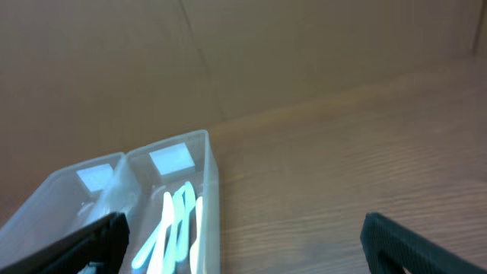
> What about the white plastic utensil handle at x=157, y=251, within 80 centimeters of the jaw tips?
Yep
